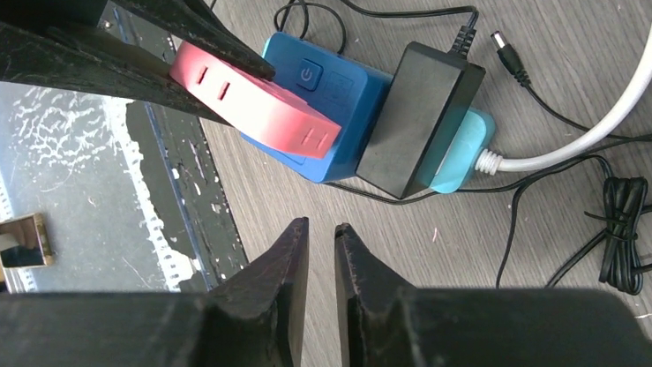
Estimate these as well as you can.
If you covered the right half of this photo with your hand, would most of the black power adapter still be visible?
no
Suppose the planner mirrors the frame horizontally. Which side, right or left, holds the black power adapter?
left
